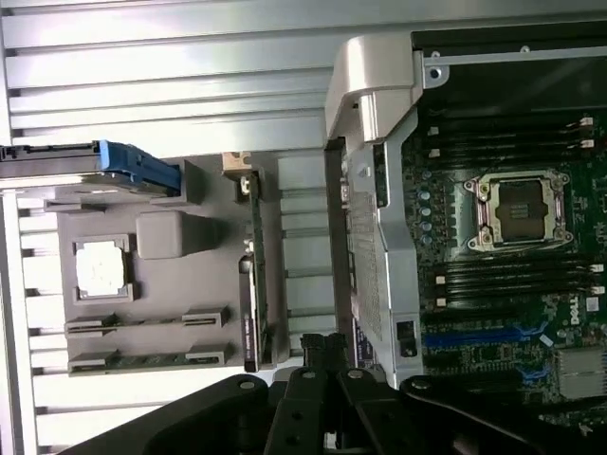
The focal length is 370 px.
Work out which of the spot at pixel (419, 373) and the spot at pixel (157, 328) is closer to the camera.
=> the spot at pixel (419, 373)
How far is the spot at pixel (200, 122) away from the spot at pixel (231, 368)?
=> 0.246 m
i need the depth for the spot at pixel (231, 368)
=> 0.369 m
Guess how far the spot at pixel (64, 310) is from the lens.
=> 0.364 m
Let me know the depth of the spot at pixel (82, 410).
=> 0.372 m
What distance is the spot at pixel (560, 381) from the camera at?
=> 0.357 m
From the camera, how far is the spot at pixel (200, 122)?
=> 0.372 m
